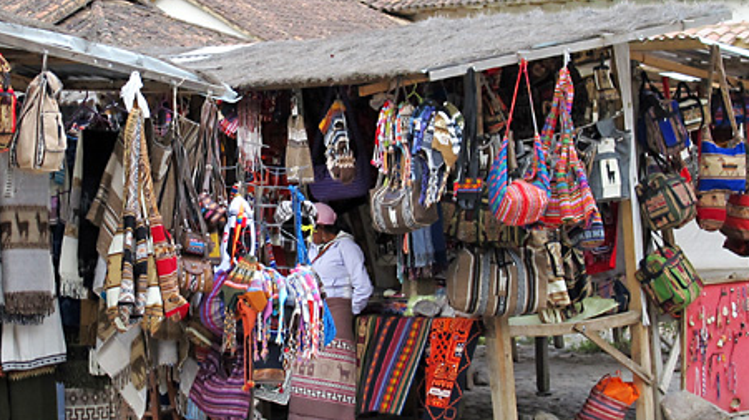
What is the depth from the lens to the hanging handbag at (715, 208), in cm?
1010.2
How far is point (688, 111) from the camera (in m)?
9.961
